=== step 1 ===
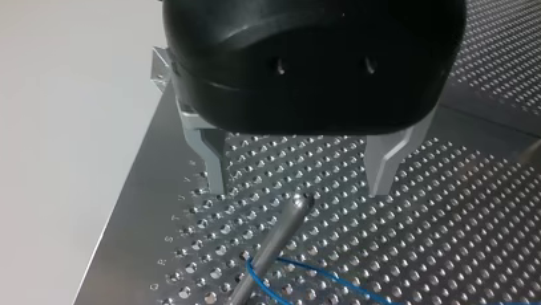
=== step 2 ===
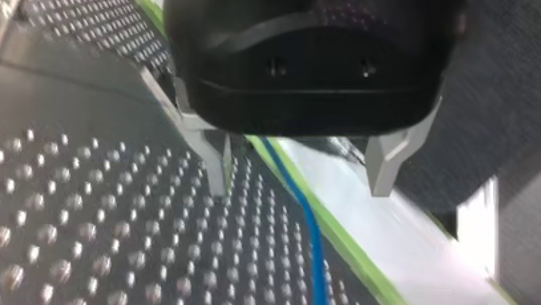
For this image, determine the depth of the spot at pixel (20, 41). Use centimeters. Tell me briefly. Its depth is about 29.7 cm.
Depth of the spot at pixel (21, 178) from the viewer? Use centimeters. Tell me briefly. Close to 20.2 cm.
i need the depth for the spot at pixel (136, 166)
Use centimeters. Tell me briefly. Estimated at 27.0 cm.
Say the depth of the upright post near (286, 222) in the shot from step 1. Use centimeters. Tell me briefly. Around 20.4 cm.
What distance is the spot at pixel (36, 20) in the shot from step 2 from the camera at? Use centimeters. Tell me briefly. It's roughly 33.7 cm from the lens.
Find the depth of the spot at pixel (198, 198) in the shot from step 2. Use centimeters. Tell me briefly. Approximately 28.7 cm.
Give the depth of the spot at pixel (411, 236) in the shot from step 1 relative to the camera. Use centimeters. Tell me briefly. About 40.1 cm.
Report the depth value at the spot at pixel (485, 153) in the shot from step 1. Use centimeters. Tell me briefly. I'd estimate 51.3 cm.
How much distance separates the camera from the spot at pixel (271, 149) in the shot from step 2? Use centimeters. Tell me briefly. I'd estimate 44.4 cm.
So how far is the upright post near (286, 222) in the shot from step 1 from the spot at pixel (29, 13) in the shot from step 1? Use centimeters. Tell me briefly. I get 44.1 cm.
